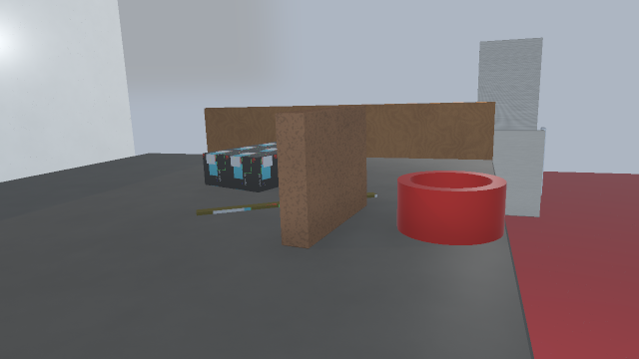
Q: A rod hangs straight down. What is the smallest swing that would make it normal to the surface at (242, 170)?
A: 90°
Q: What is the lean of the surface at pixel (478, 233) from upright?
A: 0°
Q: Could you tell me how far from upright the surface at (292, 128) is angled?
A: 0°
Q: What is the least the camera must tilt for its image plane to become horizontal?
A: 79°
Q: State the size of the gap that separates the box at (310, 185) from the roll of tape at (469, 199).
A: 5.3 cm
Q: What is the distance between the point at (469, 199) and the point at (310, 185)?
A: 13.6 cm
